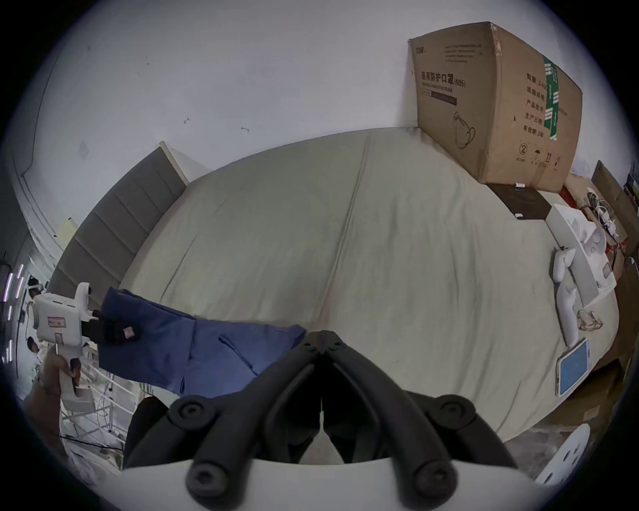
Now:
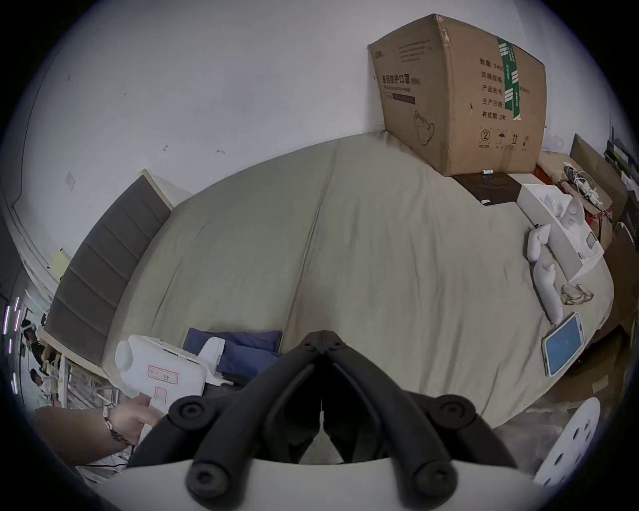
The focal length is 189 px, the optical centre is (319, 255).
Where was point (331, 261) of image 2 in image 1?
[368, 255]
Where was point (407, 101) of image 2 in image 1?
[447, 101]
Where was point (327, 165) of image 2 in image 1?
[359, 154]
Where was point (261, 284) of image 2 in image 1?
[287, 272]
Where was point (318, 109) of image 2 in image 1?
[352, 97]
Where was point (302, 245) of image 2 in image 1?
[335, 234]
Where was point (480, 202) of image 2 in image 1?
[514, 215]
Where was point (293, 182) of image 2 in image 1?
[323, 168]
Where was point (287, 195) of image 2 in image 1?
[317, 180]
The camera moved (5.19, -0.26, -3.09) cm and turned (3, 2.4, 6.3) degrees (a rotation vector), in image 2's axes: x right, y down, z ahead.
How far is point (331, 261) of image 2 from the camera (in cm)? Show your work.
Same point in image 1: (368, 255)
Lens distortion: small
Without the rotation = (368, 255) rotated by (-3, -2.4, -6.3) degrees = (360, 260)
Disparity in x = 360 - 331 = 29 px
Pixels from centre = 360 - 319 = 41 px
Depth = (focal length * move right - pixels from centre * move ahead) / disparity = (189 * 5.19 - 41 * (-3.09)) / 29 = (980.91 - (-126.69)) / 29 = 1107.6 / 29 = 38.2 cm
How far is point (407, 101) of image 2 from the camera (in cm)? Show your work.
Same point in image 1: (447, 101)
Lens distortion: too large to triangulate
Depth by eye ~ 49.8 cm
